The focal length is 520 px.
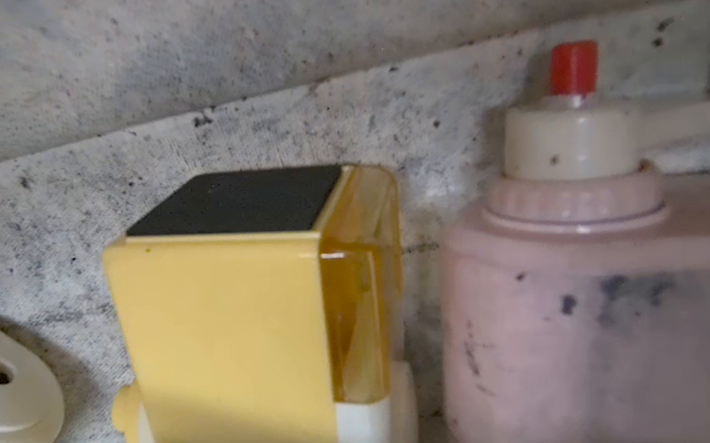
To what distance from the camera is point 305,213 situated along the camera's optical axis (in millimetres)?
107

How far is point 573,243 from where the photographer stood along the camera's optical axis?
105 millimetres

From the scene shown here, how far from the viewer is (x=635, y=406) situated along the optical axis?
0.341 feet

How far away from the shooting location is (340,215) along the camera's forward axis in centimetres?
10.7

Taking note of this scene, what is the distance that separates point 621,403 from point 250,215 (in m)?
0.080

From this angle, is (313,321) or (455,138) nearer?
(313,321)

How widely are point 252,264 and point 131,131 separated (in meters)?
0.059

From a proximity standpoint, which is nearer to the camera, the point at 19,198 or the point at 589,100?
the point at 589,100

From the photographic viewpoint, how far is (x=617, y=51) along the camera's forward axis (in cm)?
12.9

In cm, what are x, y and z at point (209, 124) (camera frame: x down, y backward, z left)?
(-2.3, -13.2, 3.8)

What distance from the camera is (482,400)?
0.379 feet

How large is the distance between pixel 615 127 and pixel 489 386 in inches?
2.12

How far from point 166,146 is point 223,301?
0.052 meters

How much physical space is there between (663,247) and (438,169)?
52mm

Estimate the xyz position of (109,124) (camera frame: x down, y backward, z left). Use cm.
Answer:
(-2.3, -12.6, 6.2)

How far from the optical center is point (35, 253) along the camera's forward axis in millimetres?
141

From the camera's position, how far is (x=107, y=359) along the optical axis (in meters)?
0.149

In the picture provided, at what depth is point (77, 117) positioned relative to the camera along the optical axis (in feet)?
0.393

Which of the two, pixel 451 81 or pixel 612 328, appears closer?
pixel 612 328

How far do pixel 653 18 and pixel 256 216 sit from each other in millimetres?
95

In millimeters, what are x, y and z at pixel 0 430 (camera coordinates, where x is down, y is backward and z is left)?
(53, -125, 96)
